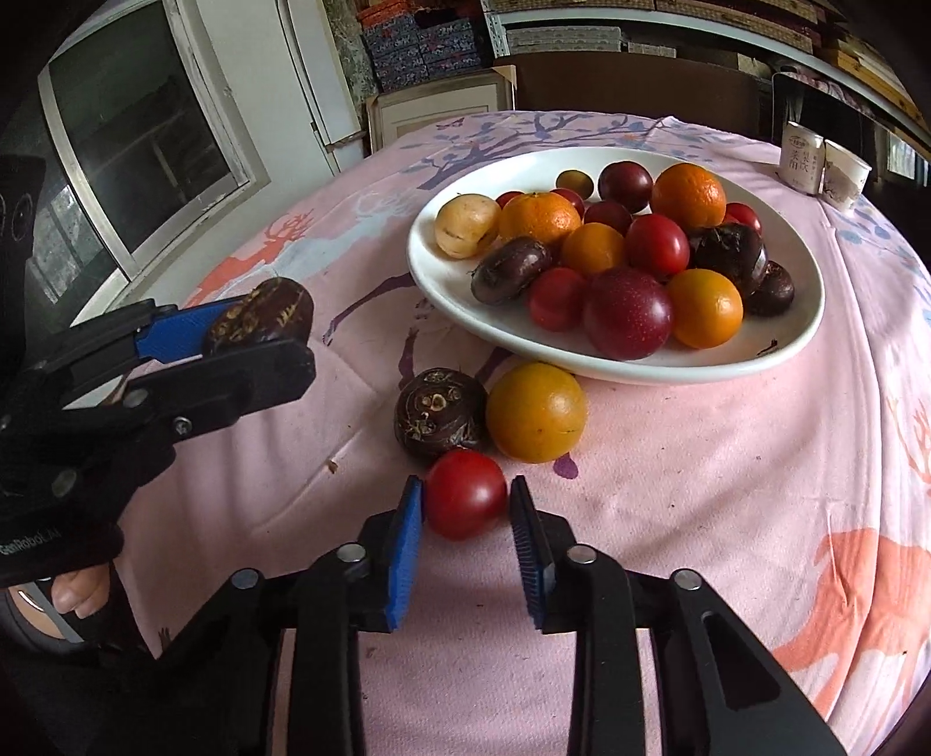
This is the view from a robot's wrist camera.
I'm curious, is the red tomato at <465, 494> wider than 5.9 cm?
no
Is the orange-yellow fruit at <535, 412> more than 7 cm in width?
no
If the red tomato at <465, 494> had to go to where the orange-yellow fruit at <535, 412> is, what would the move be in the camera's left/right, up/down and forward/back directions? (Unit: centimeters) Count left and down and forward as positive.
(-2.3, -2.6, +0.5)
